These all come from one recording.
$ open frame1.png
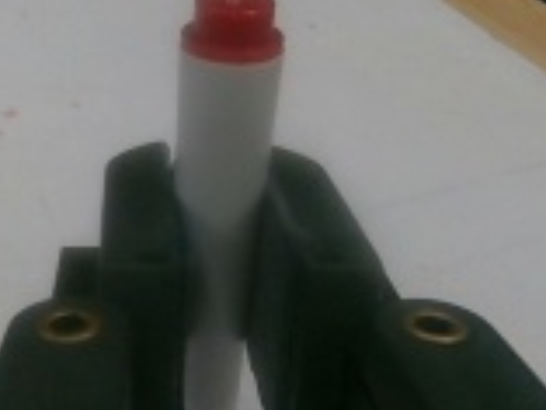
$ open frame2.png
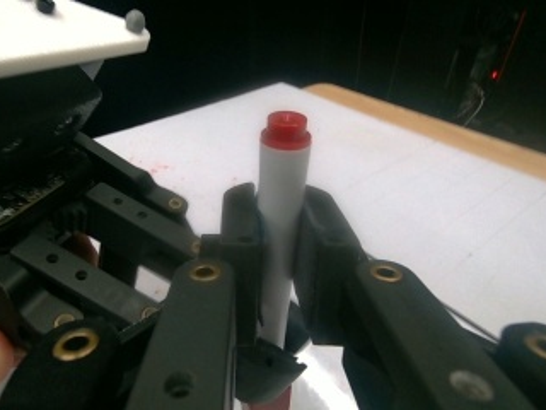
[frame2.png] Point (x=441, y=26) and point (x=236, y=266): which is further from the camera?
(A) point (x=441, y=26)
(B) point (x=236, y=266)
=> (A) point (x=441, y=26)
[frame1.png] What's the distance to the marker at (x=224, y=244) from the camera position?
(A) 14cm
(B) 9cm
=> (B) 9cm
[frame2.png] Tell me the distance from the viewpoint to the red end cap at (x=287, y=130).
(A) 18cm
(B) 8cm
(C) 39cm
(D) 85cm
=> (B) 8cm
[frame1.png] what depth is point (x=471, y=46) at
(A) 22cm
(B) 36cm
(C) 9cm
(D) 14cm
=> (B) 36cm
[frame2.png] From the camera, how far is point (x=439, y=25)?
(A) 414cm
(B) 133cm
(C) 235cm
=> (B) 133cm
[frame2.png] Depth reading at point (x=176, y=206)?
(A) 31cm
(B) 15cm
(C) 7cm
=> (B) 15cm
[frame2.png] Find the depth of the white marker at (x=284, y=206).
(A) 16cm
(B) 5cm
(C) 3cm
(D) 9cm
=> (D) 9cm
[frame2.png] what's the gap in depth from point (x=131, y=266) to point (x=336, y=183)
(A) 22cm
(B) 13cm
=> (A) 22cm
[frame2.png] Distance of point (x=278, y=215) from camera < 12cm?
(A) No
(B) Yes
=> (B) Yes
